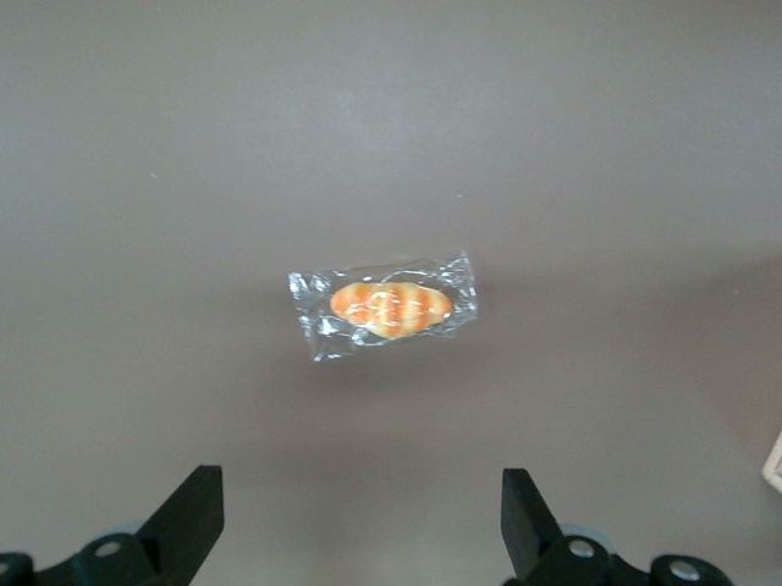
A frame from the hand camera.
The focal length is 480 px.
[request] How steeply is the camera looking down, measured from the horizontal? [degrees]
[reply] 78
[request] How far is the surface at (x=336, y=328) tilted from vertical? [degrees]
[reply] 79
